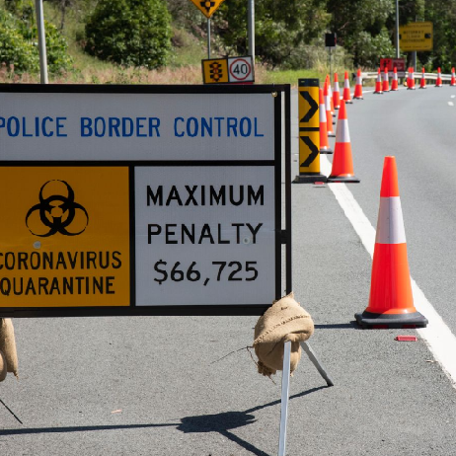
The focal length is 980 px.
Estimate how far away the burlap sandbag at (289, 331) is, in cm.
421.1
